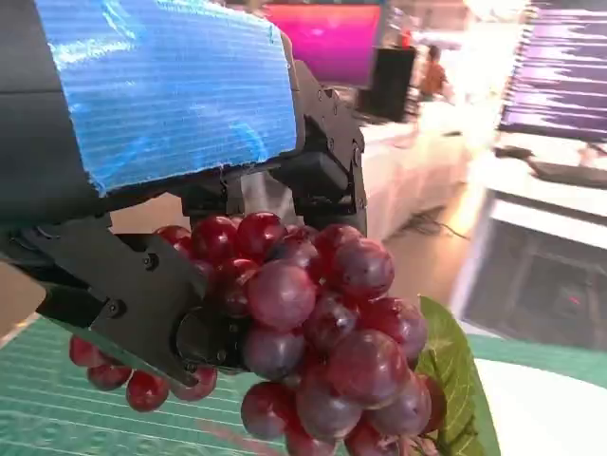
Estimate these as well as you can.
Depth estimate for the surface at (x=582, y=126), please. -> Its depth is about 1.022 m.
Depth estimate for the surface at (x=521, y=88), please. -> Its depth is about 1.036 m.
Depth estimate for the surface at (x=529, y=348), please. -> Its depth is about 0.402 m.
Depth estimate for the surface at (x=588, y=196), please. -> Its depth is about 0.950 m.
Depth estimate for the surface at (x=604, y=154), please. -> Its depth is about 1.053 m.
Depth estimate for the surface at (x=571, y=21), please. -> Its depth is about 0.936 m.
